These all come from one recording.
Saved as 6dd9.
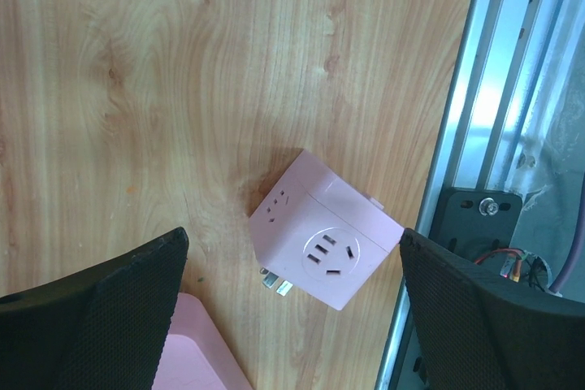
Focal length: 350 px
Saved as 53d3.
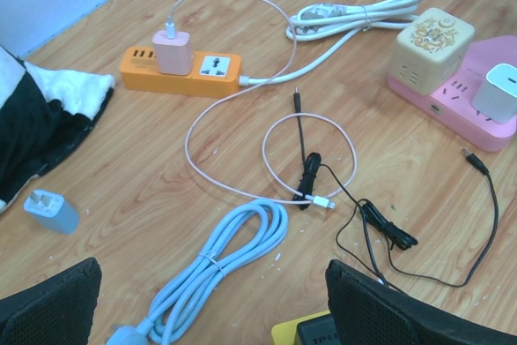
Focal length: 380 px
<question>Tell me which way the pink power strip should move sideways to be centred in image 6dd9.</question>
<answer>right</answer>
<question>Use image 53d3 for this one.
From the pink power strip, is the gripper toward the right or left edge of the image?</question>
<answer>left</answer>
